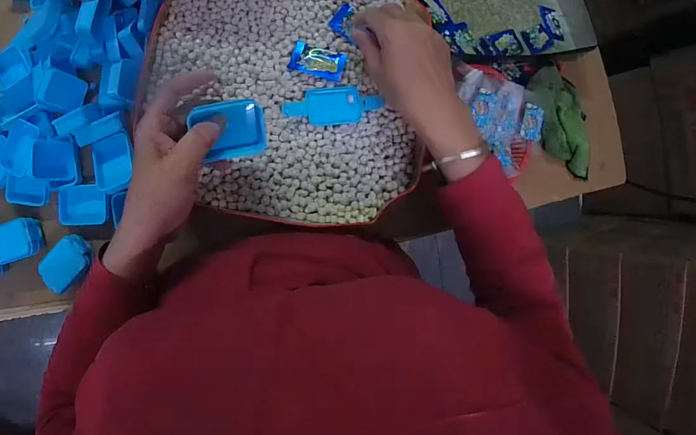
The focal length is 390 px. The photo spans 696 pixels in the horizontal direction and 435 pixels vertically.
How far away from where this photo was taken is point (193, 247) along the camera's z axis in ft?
1.273

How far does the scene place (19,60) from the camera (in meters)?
0.293

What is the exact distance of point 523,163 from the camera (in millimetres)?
426

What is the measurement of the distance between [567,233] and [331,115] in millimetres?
1082

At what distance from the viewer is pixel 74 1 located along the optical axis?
287mm

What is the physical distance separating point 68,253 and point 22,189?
0.118 m

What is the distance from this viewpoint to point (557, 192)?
495mm

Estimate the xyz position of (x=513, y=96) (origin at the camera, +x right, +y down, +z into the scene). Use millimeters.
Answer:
(202, -142, 421)

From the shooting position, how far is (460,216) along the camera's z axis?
0.339 metres

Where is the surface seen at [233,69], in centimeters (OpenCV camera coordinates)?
(-11.5, -15.4, 36.9)

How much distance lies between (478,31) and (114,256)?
0.487 m

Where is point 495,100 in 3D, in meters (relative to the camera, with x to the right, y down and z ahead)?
(0.176, -0.135, 0.420)

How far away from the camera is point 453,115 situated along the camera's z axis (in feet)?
1.038

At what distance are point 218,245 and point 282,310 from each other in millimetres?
176

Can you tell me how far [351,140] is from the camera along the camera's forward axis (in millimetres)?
398

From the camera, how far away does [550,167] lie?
486 mm
